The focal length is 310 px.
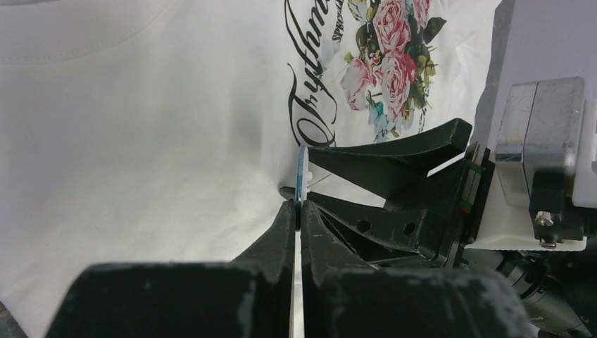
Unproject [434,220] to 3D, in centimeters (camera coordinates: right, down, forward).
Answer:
(6.5, 2.5, 15.0)

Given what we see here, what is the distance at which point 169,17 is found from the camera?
0.511 ft

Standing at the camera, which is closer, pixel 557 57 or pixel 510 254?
pixel 510 254

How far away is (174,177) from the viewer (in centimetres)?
17.3

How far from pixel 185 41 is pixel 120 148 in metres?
0.066

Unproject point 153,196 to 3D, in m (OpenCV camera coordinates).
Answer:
(-0.082, 0.015, 0.166)

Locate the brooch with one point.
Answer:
(303, 170)

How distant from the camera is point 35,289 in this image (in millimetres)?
135

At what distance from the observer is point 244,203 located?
21.4cm

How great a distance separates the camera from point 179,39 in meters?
0.161

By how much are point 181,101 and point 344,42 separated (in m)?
0.155

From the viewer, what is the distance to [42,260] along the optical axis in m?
0.135

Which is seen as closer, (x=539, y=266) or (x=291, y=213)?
(x=291, y=213)

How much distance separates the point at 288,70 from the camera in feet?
0.726

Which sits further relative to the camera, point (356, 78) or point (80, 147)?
point (356, 78)

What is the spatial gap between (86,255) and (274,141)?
13.1 centimetres

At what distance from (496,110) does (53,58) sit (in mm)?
825

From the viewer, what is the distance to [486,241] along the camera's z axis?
14.8 cm
